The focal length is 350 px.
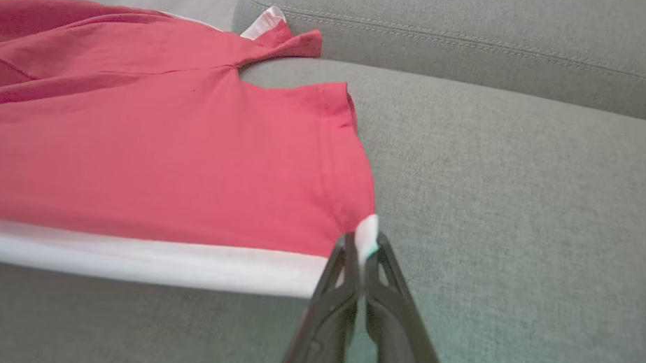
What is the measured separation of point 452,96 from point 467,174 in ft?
0.265

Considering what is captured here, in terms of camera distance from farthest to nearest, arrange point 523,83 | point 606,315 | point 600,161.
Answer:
point 523,83 → point 600,161 → point 606,315

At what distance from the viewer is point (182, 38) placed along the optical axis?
0.935 ft

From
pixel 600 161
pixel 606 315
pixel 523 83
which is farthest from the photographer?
pixel 523 83

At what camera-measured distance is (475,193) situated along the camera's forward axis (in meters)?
0.181

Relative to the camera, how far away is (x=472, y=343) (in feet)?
0.428

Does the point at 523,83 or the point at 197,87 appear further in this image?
the point at 523,83

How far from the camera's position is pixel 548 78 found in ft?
1.112

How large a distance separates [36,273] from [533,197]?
0.815 ft

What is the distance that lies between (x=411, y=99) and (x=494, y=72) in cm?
16.9

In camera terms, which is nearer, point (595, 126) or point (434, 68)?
point (595, 126)

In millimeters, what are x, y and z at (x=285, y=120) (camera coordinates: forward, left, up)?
(209, 21, 35)

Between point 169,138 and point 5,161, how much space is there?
7.5 centimetres

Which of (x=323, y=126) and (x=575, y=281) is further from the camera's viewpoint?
(x=323, y=126)

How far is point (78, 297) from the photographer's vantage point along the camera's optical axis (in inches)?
6.07

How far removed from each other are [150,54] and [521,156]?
0.855ft

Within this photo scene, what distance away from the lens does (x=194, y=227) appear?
153 millimetres

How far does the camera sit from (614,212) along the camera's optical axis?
0.559 feet

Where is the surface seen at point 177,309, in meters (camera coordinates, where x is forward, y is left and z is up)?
(0.147, 0.061, -0.054)

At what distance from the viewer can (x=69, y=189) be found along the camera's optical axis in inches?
6.59

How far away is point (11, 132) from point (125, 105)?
0.056m

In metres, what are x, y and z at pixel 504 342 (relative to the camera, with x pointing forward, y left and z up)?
(0.130, -0.075, -0.067)

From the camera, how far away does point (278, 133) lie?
0.200 m
